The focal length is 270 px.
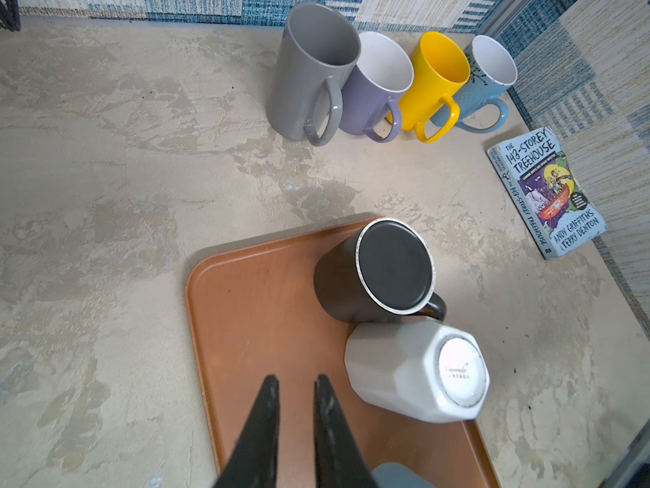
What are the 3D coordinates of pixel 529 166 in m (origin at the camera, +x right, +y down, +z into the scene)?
(0.348, -0.126, 0.502)

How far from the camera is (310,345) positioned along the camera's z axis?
291 mm

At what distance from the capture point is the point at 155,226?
0.867ft

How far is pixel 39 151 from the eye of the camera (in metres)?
0.24

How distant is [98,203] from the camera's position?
0.817 ft

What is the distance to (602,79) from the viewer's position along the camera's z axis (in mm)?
529

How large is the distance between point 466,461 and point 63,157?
1.714 feet

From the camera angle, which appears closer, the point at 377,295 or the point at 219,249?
the point at 377,295

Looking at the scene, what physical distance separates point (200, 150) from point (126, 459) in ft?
0.92

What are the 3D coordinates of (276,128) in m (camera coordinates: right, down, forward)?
(-0.065, -0.140, 0.346)

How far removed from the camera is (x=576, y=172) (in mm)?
591

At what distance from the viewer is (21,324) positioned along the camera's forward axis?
0.670ft

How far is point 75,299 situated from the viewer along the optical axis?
0.22 meters

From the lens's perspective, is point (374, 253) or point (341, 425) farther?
point (374, 253)

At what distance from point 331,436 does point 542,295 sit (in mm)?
509

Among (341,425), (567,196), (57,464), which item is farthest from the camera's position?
(567,196)

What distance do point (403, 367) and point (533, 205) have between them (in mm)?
402
